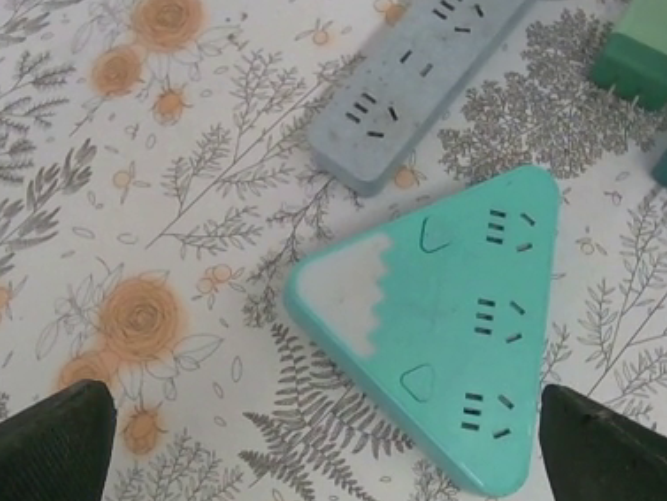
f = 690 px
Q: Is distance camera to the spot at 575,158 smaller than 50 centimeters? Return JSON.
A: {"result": true}
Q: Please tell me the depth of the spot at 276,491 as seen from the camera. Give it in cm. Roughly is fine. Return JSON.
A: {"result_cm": 32}
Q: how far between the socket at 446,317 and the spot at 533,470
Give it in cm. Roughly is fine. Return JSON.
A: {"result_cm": 9}
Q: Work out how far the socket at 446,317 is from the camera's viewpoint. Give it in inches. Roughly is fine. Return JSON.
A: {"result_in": 12}
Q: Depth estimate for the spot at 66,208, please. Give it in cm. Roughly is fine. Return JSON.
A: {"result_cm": 37}
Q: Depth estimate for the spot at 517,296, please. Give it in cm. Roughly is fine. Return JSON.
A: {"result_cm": 31}
